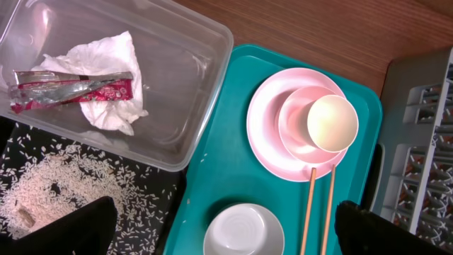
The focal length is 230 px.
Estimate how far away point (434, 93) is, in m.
0.340
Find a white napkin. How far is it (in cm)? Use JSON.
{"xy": [104, 57], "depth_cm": 31.9}
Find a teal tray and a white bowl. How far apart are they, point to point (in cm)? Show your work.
Teal tray: pixel (230, 180), depth: about 37.6 cm
White bowl: pixel (244, 233), depth: about 37.4 cm
Gap across the image: about 9.0 cm
Depth gap = 37.6 - 37.4 = 0.2 cm
Total distance = sqrt(gap across the image^2 + depth gap^2) = sqrt(9.0^2 + 0.2^2) = 9.0 cm
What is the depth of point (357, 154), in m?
0.416
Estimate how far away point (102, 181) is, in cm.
34.2
